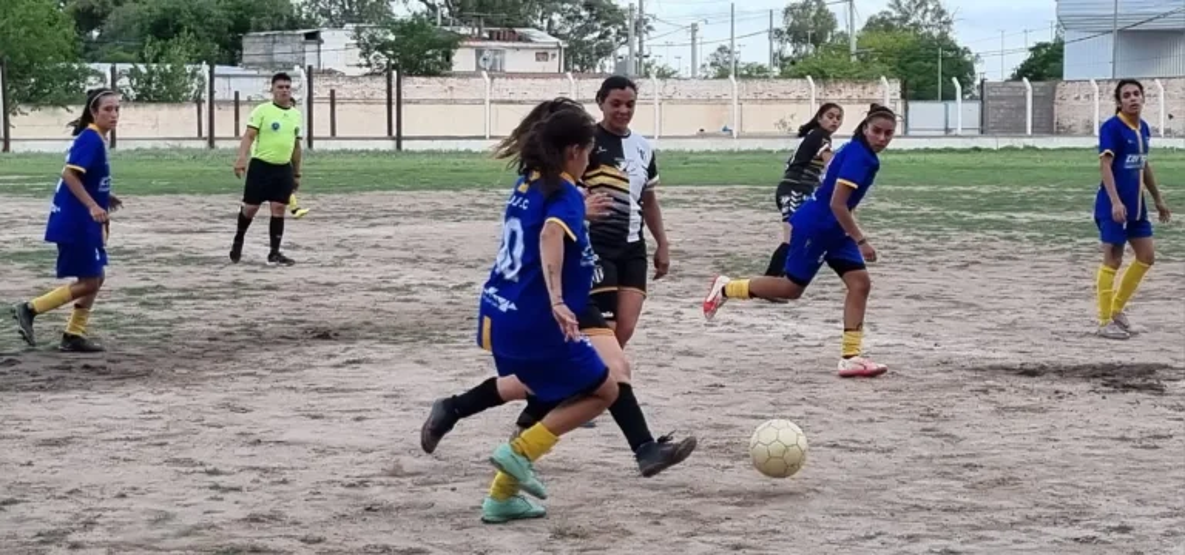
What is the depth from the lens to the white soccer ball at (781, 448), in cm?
709.4
